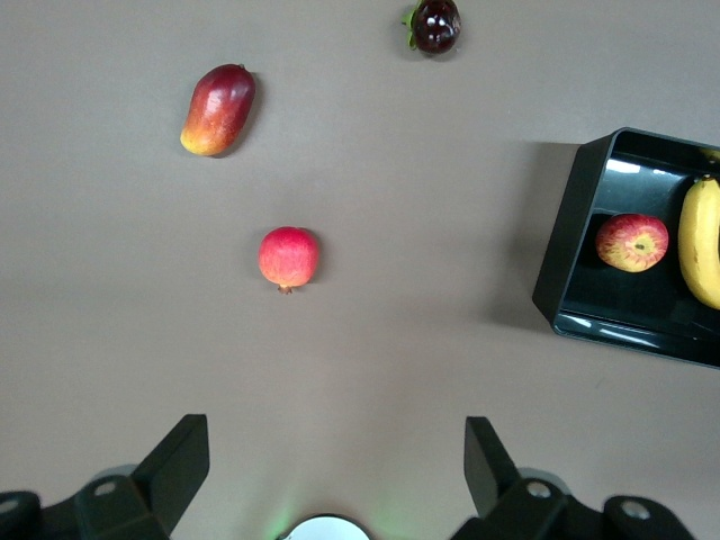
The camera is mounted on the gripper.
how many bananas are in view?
There is one banana.
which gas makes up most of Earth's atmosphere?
Nitrogen
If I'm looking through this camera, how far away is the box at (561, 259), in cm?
About 53.2 cm.
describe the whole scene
A plain grey surface holds a few loose pieces of fruit, including a red and yellow mango and a small pinkish-red fruit, plus a dark purple one with a green cap at the top. On the right, a glossy black tray holds a red apple and a yellow banana. Two black gripper parts and a bright white rounded shape show along the bottom edge.
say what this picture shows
A top-down view of several fruits on a plain grey surface, some in a black tray, with dark gripper parts at the bottom edge.
